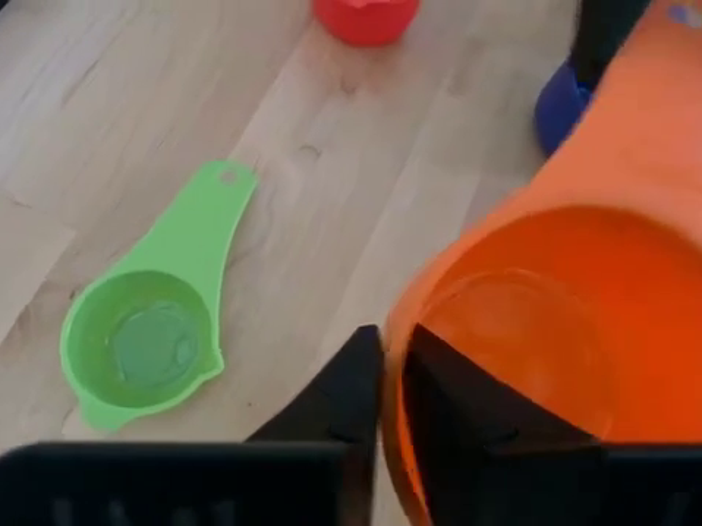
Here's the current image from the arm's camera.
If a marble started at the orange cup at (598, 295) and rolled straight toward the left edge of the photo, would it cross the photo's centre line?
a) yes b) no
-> a
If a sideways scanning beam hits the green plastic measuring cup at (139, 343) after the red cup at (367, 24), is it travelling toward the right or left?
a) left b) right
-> a
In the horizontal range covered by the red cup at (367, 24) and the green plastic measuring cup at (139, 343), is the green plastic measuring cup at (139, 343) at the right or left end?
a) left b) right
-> a
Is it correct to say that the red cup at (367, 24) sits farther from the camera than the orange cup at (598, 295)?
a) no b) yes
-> b
